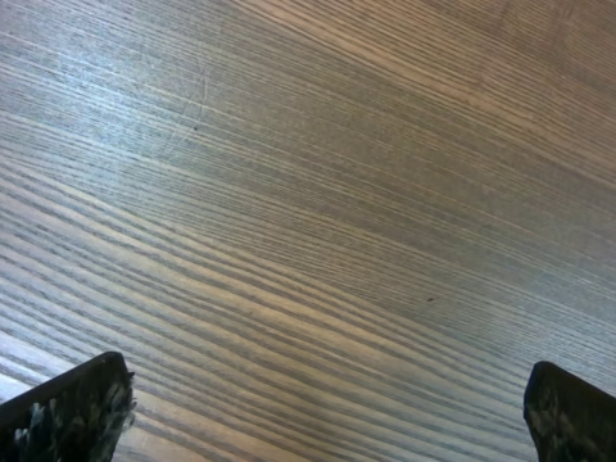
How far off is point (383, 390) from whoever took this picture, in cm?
23.3
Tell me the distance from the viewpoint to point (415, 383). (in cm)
23.5
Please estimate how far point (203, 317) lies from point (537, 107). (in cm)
22.8
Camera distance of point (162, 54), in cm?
22.0
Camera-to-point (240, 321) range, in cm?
22.5
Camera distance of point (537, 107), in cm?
24.1
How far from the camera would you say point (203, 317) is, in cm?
22.3
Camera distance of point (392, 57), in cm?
23.2
